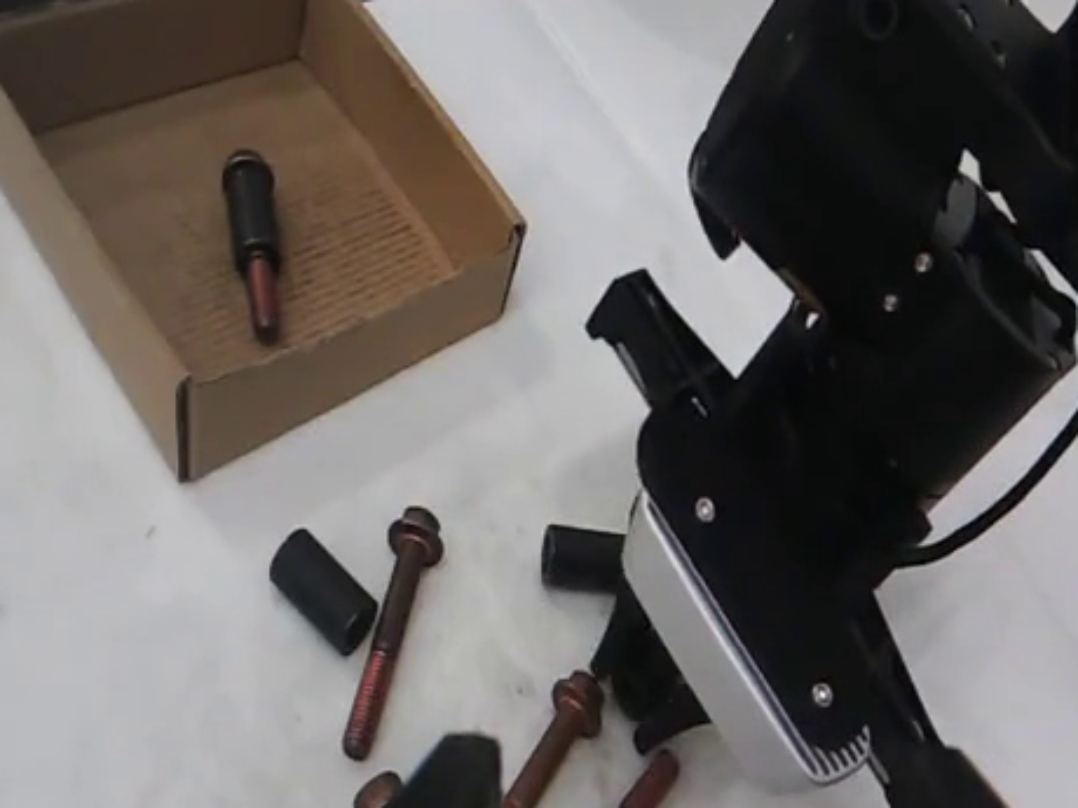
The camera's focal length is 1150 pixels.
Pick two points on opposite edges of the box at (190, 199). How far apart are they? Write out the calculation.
Physical span ≈ 13.3 cm
Opposite edges: (57, 279), (411, 68)
Apparent span = √((411 − 57)² + (279 − 68)²) = 412 px
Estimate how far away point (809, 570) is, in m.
0.249
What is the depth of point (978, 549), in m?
0.431
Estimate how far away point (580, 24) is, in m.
0.541
